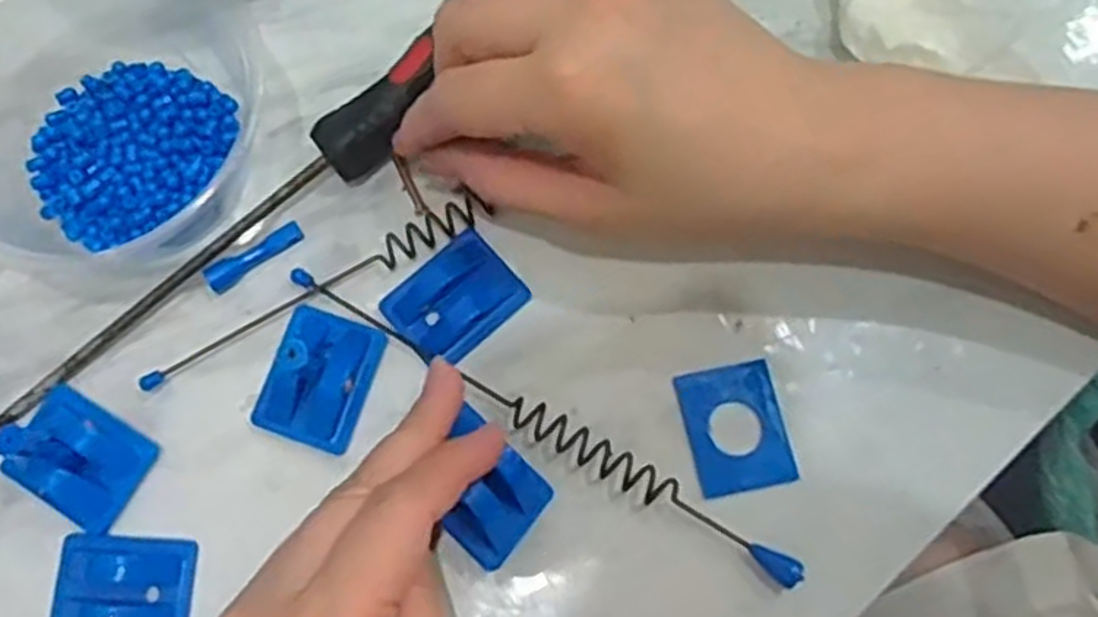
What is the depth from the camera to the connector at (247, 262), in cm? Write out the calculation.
Edges: (206, 285), (299, 224)
Physical size across the view ~ 4.0 cm
Size in the image = sqrt((299 - 206)**2 + (285 - 224)**2) = 111 px
Focal length ~ 930 px
Depth = focal length * physical size / size in the image = 930 * 4.0 / 111 = 33.5 cm
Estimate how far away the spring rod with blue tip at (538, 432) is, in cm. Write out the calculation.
Edges: (308, 280), (804, 581)
Physical size across the view ~ 19.4 cm
Size in the image = sqrt((804 - 308)**2 + (581 - 280)**2) = 580 px
Depth = focal length * physical size / size in the image = 930 * 19.4 / 580 = 31.1 cm
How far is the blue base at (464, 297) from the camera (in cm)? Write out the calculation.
Edges: (398, 335), (496, 252)
Physical size across the view ~ 4.5 cm
Size in the image = sqrt((496 - 398)**2 + (335 - 252)**2) = 128 px
Depth = focal length * physical size / size in the image = 930 * 4.5 / 128 = 32.7 cm
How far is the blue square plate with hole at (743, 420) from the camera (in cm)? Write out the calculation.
Edges: (718, 367), (751, 492)
Physical size across the view ~ 4.3 cm
Size in the image = sqrt((751 - 718)**2 + (492 - 367)**2) = 129 px
Depth = focal length * physical size / size in the image = 930 * 4.3 / 129 = 31.0 cm
